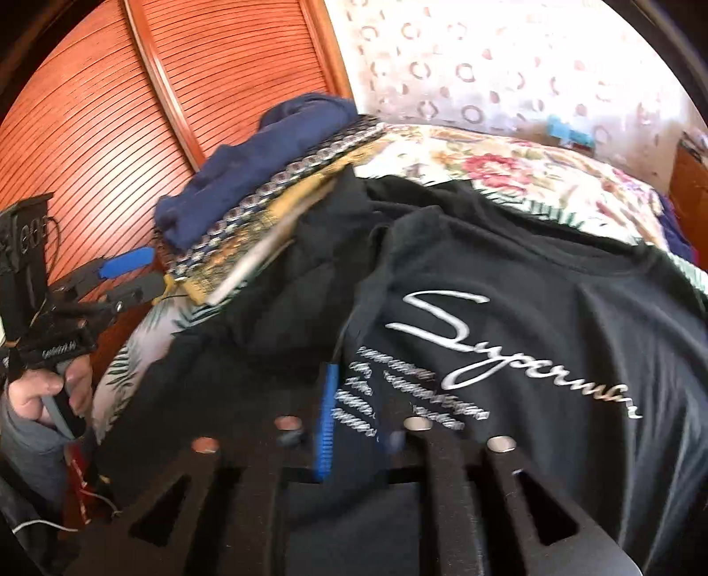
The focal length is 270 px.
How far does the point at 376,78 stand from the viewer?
1.45 meters

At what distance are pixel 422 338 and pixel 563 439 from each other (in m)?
0.09

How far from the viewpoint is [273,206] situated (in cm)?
21.9

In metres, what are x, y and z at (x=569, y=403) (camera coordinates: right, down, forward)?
(0.107, 0.048, 0.099)

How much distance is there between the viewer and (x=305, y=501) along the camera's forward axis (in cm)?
10.3

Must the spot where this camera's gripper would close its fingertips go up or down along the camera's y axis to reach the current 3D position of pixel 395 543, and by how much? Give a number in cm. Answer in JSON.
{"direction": "down", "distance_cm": 6.2}

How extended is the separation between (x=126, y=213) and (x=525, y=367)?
78.8 cm

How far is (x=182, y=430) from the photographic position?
13.7 cm

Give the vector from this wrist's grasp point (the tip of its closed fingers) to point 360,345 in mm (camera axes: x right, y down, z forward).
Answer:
(4, -16, 17)

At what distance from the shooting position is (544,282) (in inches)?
5.67

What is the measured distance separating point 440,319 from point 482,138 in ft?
3.65

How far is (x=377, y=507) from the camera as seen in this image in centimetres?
9.7

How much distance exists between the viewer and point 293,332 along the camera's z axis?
6.37 inches

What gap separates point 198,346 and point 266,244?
10.2 centimetres

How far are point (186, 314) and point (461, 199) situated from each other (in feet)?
0.81

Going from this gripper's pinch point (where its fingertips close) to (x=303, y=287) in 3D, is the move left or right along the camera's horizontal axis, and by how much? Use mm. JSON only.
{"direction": "left", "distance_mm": 30}

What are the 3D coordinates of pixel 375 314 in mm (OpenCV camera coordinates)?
(14, 5, 152)

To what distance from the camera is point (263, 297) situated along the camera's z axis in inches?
7.35

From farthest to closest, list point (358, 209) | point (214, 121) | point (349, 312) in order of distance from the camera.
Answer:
point (214, 121), point (358, 209), point (349, 312)

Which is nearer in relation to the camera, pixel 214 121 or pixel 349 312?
pixel 349 312

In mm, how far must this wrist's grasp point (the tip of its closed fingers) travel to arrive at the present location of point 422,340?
43

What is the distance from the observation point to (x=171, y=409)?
0.15m

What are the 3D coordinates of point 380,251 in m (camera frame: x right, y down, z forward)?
(0.019, -0.034, 0.172)

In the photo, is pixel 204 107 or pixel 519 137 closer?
pixel 204 107

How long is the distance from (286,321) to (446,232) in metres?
0.12

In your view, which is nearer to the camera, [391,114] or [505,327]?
[505,327]

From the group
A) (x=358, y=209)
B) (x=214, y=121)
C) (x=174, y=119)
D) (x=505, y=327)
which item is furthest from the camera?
(x=214, y=121)
